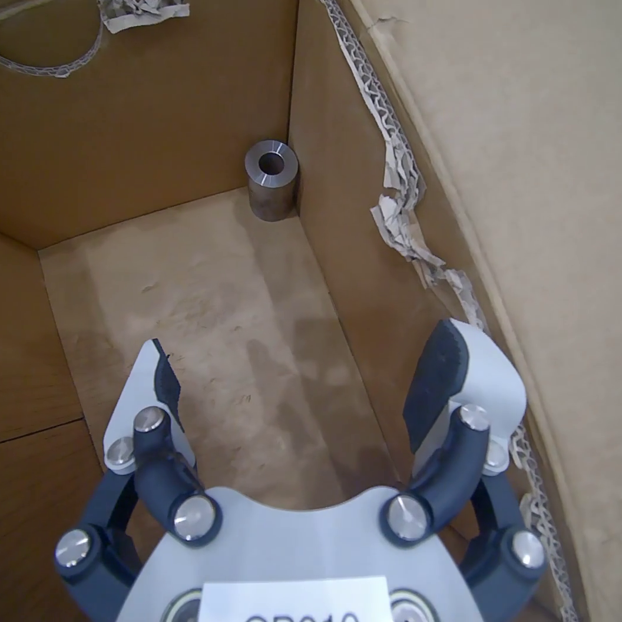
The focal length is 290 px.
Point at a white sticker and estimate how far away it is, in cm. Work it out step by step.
Pixel: (360, 599)
Opposite edges: (201, 599), (389, 599)
Apparent span = 389 - 201 = 188 px
Real span ≈ 3.5 cm
Distance = focal length · real span / apparent span = 290 · 3.5 / 188 = 5.4 cm
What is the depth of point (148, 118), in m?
0.17
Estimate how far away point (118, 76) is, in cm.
14.3
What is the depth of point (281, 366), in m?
0.26
